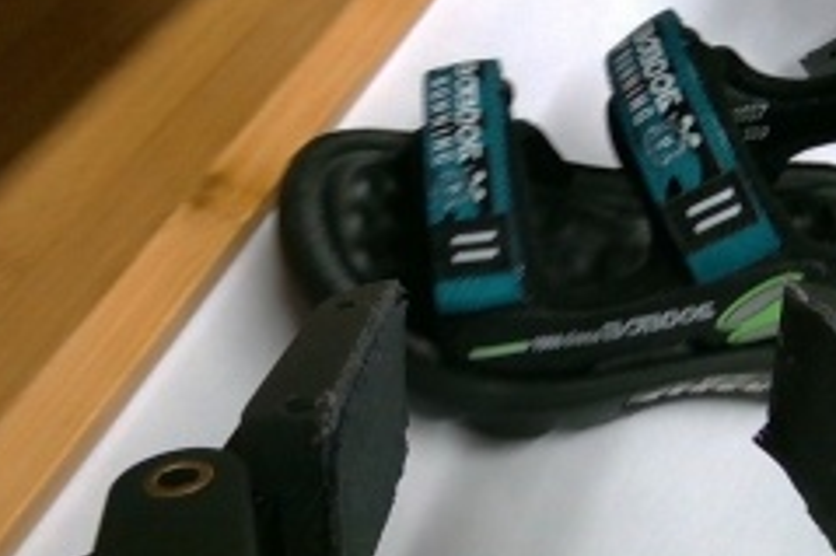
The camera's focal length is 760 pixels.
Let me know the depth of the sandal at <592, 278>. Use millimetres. 187 mm.
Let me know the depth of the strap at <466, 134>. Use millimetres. 180 mm.
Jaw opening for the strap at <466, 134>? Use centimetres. 2.1 cm.
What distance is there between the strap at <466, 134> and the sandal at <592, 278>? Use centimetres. 4.6 cm.
